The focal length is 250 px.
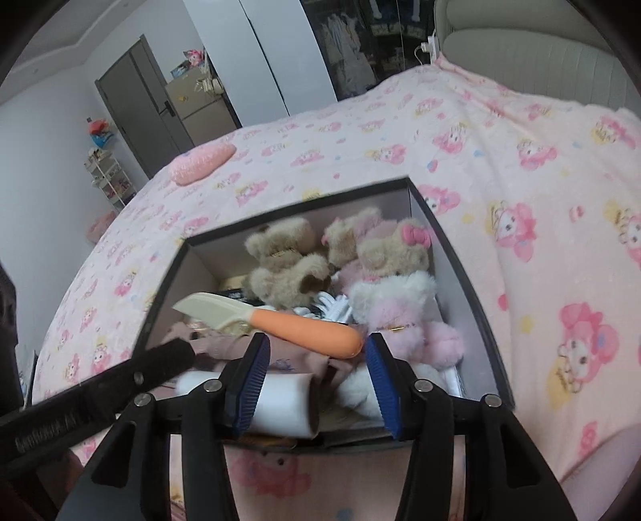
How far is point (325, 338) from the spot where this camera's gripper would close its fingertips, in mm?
20

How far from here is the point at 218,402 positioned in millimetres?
69

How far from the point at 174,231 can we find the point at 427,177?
0.58m

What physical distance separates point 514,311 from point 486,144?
292 mm

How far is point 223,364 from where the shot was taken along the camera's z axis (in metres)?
0.16

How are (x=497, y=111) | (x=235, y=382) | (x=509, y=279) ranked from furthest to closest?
(x=497, y=111), (x=509, y=279), (x=235, y=382)

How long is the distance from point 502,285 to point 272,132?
34.82 inches

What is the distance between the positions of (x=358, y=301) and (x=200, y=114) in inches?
84.99

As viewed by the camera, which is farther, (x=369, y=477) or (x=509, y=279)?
(x=509, y=279)

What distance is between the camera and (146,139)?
6.455 feet

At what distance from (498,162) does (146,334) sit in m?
0.51

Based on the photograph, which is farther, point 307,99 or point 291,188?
point 307,99

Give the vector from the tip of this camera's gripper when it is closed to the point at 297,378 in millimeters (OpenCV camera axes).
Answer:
(-13, 26, 9)

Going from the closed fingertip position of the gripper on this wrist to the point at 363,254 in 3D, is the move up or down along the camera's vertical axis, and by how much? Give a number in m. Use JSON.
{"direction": "up", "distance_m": 0.053}

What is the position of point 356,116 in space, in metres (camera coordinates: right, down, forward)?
(0.131, -0.519, 0.687)

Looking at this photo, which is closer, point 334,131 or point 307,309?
point 307,309

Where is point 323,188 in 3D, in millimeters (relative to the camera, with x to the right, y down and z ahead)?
(12, -160, 446)

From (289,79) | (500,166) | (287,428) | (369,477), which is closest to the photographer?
(287,428)

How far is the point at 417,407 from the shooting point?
0.221 ft

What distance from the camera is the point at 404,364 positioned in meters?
0.09

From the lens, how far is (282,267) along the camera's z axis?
0.23 metres

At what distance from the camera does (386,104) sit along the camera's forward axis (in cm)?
67.1

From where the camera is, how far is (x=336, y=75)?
137.1 cm

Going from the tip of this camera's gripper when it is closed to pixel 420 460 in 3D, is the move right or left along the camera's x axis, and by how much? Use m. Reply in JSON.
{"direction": "right", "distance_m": 0.025}

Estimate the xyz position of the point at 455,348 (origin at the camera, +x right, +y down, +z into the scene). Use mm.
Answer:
(106, 57, 162)

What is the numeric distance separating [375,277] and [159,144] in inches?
116.09

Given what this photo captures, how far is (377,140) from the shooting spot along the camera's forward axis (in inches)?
20.43
